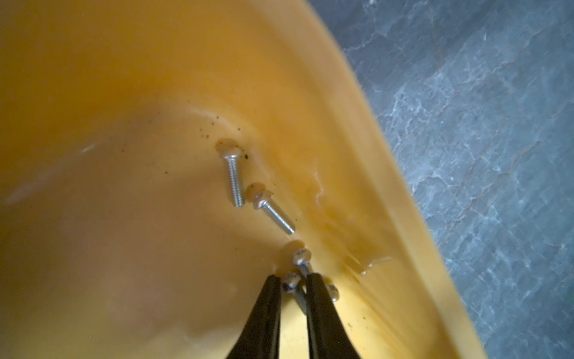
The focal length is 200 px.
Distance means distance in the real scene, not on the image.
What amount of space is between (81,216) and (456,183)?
18.9cm

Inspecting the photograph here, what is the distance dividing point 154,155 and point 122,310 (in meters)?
0.06

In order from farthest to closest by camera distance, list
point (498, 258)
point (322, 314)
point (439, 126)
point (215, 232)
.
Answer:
1. point (498, 258)
2. point (439, 126)
3. point (215, 232)
4. point (322, 314)

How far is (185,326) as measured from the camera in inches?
3.64

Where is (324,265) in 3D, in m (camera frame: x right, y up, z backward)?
(0.019, -0.043, -0.103)

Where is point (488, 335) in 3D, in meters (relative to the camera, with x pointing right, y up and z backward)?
(0.141, -0.105, -0.141)

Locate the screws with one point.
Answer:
(233, 180)

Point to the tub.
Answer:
(124, 93)

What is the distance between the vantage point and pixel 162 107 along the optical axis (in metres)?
0.08

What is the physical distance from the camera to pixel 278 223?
95 millimetres

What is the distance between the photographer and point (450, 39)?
111 millimetres

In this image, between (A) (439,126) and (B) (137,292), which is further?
(A) (439,126)

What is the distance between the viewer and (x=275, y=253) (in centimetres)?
9.7

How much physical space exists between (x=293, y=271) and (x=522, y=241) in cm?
16.5

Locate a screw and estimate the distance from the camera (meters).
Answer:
[291,281], 0.095 meters

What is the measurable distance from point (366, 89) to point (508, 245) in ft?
0.47

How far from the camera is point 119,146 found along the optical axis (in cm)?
7.9

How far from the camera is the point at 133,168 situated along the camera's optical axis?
81mm

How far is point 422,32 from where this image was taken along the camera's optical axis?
10.6cm

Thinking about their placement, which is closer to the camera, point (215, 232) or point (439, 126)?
point (215, 232)
